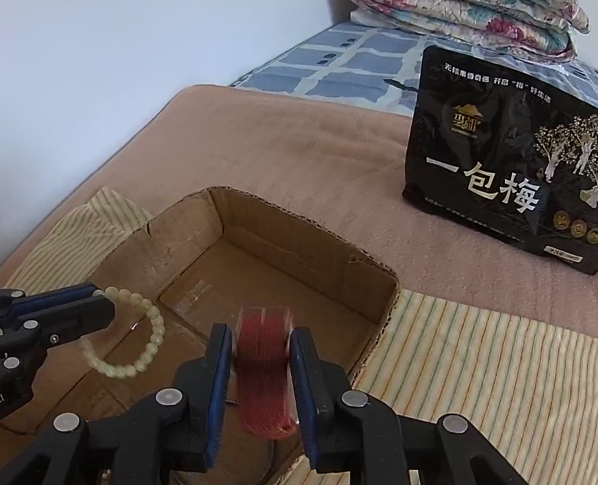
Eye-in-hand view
**Question:** what is distance of the spot at pixel x=336, y=37 to the camera
I need it in inches. Roughly is fine. Say it as you would aloud.
**Answer:** Thirty-one inches.

**Question:** Under 16 inches from the camera, the spot at pixel x=432, y=332?
**Answer:** Yes.

**Question:** What is the direct line distance between the spot at pixel x=432, y=332 and the spot at pixel x=289, y=189? I need it in inches. Roughly is fine. Say it as you would aloud.
**Answer:** Eight inches.

**Question:** Which of these is closer to the viewer: the spot at pixel x=289, y=189 or the spot at pixel x=359, y=102?
**Answer:** The spot at pixel x=289, y=189.

**Question:** The spot at pixel x=187, y=237 closer than the spot at pixel x=396, y=131?
**Answer:** Yes.

**Question:** the depth at the spot at pixel x=287, y=157? I need it in inches. Roughly is fine. Say it as you would aloud.
**Answer:** Fifteen inches.

**Question:** Measure the straight-line distance from the spot at pixel x=396, y=131 to the spot at pixel x=287, y=157. I need it in inches. Roughly is fine. Say it as you would aloud.
**Answer:** Six inches.

